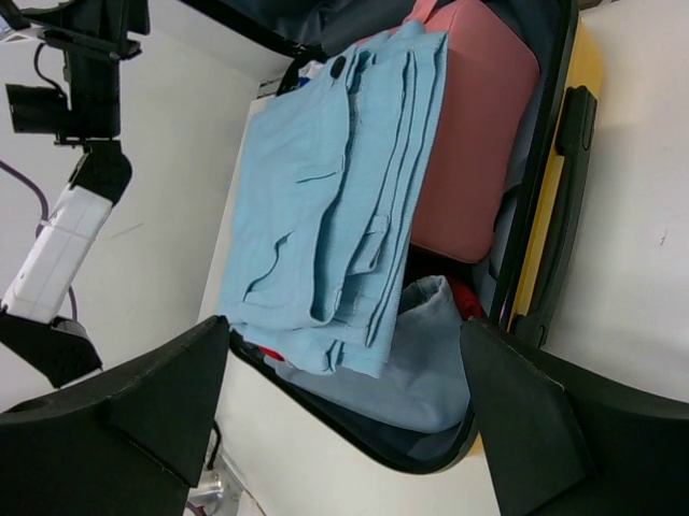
How far ahead along the tool axis is the pink case located at (474,129) from the TCP? Looks like 208 mm.
Quick one: lateral offset from the jaws to the pink case located at (474,129)? It comes to 98 mm right.
